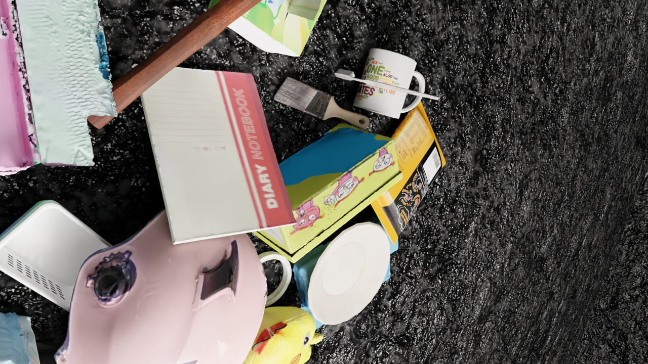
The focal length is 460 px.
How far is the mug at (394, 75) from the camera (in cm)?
73.0
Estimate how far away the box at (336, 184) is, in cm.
67.4
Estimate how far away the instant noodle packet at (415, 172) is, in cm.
83.2
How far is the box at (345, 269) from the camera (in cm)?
85.3
